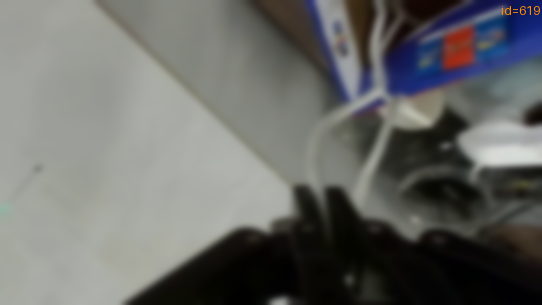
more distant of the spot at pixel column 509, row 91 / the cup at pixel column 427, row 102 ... the cup at pixel column 427, row 102
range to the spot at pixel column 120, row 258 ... 35.2 centimetres
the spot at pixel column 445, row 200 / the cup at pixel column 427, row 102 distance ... 21.1 centimetres
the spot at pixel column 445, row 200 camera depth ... 64.8 centimetres
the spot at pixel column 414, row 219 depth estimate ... 64.3 centimetres
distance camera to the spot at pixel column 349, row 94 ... 42.5 centimetres
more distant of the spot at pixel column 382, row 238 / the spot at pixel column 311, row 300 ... the spot at pixel column 382, row 238
